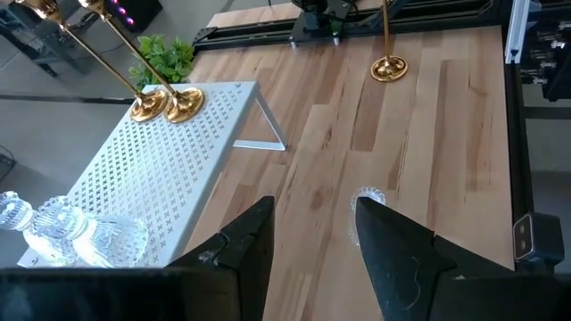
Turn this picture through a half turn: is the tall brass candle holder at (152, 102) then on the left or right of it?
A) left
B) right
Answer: B
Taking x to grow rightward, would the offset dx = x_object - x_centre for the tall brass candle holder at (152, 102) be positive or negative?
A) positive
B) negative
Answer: B
